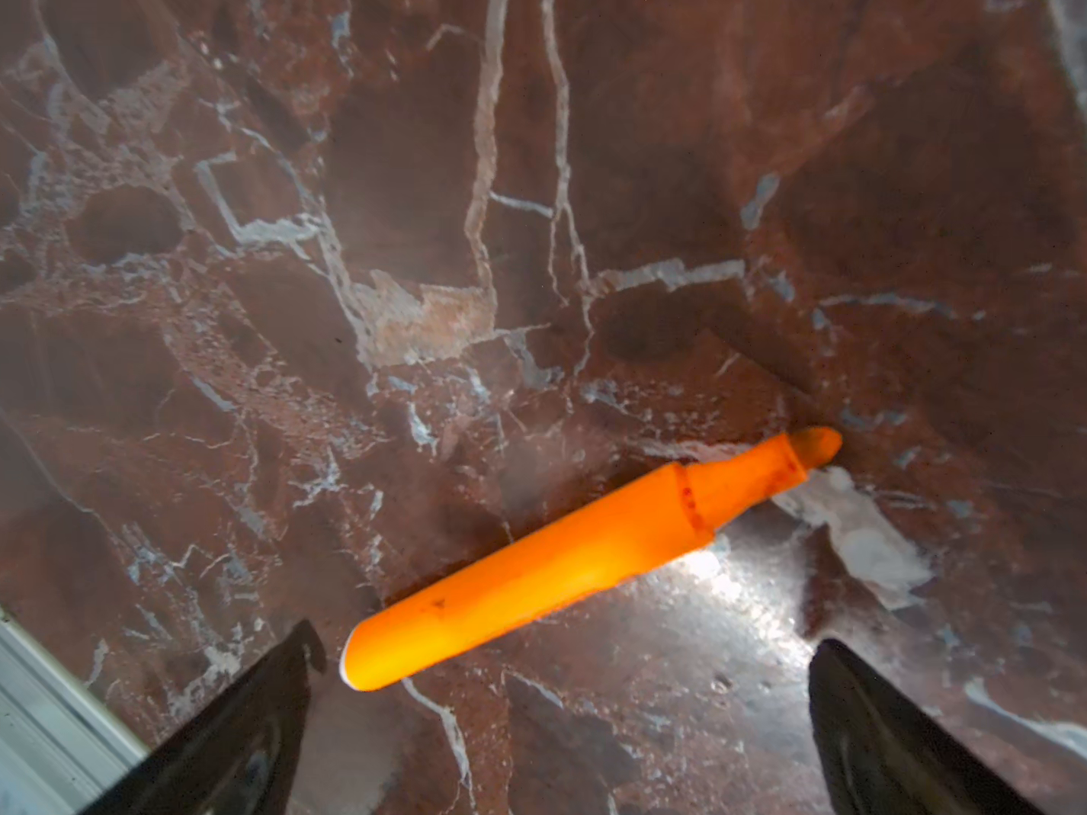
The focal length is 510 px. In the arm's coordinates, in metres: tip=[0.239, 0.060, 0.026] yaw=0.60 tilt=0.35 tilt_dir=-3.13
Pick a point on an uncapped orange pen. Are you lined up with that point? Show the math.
Uncapped orange pen: at (588, 550)
Spot straight below the gripper: (582, 594)
Gap right in the picture ≈ 0.003 m
Gap up in the picture ≈ 0.017 m
Picture right, in the arm's axes = (cos(yaw), sin(yaw)) = (cos(0.60), sin(0.60)) = (0.825, 0.565)
Picture up, in the arm's axes = (-sin(yaw), cos(yaw)) = (-0.565, 0.825)
Move = gap right × picture right + gap up × picture up = 0.003 × (0.825, 0.565) + 0.017 × (-0.565, 0.825) = (-0.007, 0.016) m
Goal = tip + move = (0.239, 0.060) + (-0.007, 0.016) = (0.232, 0.076) m
Length of the move = √((-0.007)² + 0.016²) = 0.017 m
Lined up (within 0.02 m)? 0.017 < 0.02, so yes
